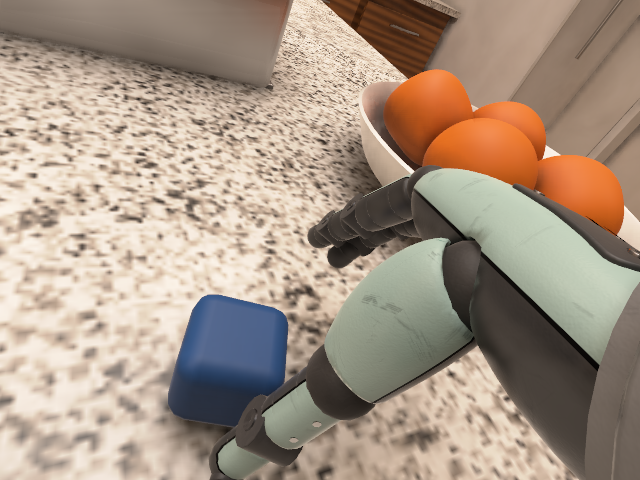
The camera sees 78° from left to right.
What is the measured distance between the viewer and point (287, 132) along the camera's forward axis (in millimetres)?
355

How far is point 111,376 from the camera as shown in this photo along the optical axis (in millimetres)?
149

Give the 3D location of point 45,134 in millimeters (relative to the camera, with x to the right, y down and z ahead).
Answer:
(-164, -63, 235)

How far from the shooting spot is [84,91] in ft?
0.930

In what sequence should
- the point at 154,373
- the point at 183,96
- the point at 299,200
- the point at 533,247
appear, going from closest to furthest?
1. the point at 533,247
2. the point at 154,373
3. the point at 299,200
4. the point at 183,96

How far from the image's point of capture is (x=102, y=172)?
229 mm

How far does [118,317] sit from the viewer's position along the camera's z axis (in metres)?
0.168

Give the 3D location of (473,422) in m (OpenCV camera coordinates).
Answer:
(0.077, 0.091, 0.196)

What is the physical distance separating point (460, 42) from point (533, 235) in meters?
3.210

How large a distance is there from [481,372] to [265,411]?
0.539 ft

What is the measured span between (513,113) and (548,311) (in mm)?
352

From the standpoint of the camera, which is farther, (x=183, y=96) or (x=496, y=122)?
(x=183, y=96)

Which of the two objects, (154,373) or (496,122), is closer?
(154,373)

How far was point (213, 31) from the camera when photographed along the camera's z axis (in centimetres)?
35.0

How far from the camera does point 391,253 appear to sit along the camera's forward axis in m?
0.276

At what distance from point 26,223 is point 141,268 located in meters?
0.056

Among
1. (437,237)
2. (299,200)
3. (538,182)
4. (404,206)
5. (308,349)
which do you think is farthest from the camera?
(538,182)

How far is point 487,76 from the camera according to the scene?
2600mm

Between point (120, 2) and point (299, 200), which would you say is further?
point (120, 2)

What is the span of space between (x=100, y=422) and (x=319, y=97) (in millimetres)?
394

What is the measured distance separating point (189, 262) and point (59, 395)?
3.23 inches

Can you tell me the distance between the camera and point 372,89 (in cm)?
36.1

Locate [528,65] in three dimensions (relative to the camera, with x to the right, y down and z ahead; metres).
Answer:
(1.253, -1.049, 2.357)
